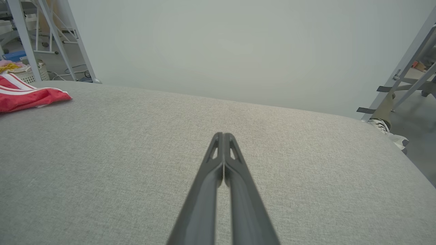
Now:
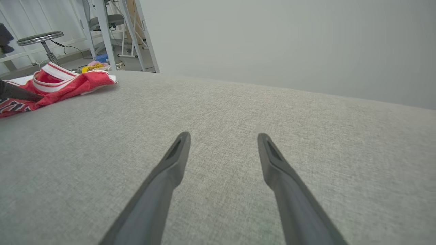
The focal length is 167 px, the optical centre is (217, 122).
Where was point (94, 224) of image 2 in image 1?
[97, 175]
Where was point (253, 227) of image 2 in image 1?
[172, 162]
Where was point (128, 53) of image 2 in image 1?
[45, 48]
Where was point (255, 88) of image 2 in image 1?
[179, 98]
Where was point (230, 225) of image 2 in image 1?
[163, 163]
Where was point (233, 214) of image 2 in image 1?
[164, 159]
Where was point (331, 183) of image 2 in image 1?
[204, 143]
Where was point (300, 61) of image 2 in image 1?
[214, 75]
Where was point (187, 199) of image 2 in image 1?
[143, 158]
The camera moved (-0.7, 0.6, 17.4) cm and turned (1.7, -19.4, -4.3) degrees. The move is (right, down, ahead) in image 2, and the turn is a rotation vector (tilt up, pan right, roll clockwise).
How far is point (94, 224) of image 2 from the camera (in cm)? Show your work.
Same point in image 1: (97, 175)
Lens distortion: too large to triangulate
Depth by eye ≈ 11.2 cm
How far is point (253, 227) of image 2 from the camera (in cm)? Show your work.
Same point in image 1: (172, 162)
Lens distortion: small
With the camera's turn undone = (172, 162) rotated by (-1.7, 19.4, 4.3) degrees = (226, 165)
Disparity in y = 165 − 227 = -62 px
Pixels from centre = 165 − 122 = 43 px
Depth = (focal length × move down − pixels from centre × move ahead) / disparity = (167 × 0.6 − 43 × 17.4) / (-62) = (100.2 − 748.2) / (-62) = -648 / (-62) = 10.5 cm
